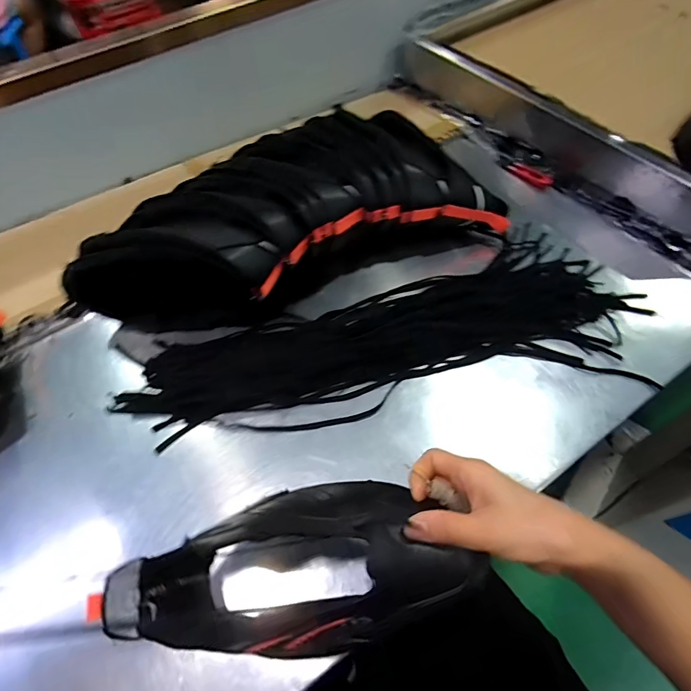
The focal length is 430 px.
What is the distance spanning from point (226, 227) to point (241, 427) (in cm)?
21.5

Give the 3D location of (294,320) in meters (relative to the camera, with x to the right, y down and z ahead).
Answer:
(-0.062, -0.031, 0.525)

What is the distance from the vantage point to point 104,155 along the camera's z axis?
845 millimetres

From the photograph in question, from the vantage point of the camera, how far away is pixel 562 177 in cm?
66.2

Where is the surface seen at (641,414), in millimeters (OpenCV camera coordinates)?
(774, 181, 1130)

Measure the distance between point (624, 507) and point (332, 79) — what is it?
1.07 metres

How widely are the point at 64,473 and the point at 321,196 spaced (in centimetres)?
39.8

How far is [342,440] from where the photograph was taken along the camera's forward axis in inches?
17.67

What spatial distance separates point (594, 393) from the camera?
47.2 centimetres

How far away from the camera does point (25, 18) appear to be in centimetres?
160.5

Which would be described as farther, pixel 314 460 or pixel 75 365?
pixel 75 365

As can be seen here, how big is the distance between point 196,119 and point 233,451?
2.326 feet

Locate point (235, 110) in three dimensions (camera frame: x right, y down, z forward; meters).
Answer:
(-0.219, -0.467, 0.857)

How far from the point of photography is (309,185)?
492 mm

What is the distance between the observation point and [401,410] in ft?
1.54

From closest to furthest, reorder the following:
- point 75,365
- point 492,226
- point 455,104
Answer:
point 75,365 < point 492,226 < point 455,104

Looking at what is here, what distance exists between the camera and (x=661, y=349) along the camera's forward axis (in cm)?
49.9

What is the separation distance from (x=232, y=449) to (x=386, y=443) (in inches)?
6.28

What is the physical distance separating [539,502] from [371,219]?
364mm

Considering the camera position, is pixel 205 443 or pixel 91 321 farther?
pixel 91 321

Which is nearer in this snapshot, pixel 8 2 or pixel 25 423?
pixel 25 423

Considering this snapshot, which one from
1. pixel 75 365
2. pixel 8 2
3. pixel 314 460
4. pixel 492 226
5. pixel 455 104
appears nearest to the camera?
pixel 314 460

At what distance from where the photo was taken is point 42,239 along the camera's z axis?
0.63 m
